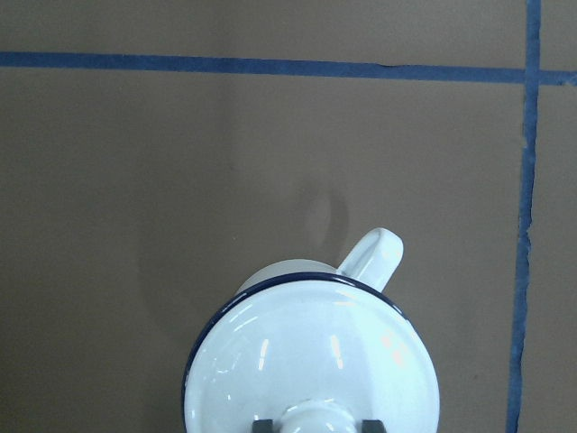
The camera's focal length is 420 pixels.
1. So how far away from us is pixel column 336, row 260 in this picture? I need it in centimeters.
28.0 cm.
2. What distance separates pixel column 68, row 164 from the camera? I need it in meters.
0.274 m.
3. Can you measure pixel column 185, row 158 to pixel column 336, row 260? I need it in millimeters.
121 mm.
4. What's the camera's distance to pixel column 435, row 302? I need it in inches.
11.1 in.
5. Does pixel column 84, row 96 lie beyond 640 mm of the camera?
No.
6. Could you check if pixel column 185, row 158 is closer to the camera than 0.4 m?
Yes.
